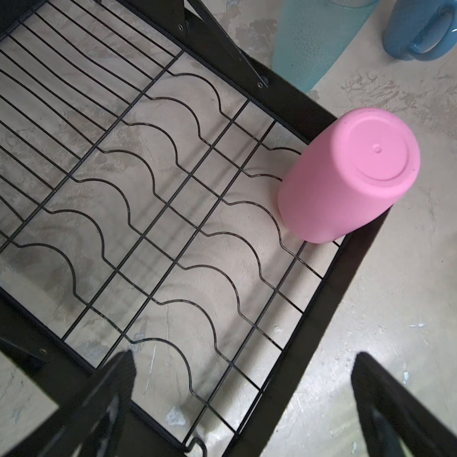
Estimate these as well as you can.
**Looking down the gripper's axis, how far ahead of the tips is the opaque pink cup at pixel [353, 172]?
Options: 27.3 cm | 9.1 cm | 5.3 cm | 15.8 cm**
9.1 cm

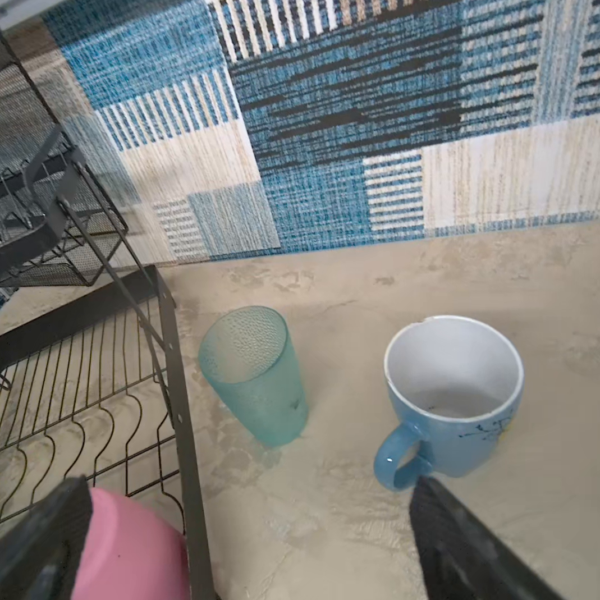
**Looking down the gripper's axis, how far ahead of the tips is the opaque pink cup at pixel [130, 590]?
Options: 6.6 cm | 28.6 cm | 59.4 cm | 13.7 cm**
6.6 cm

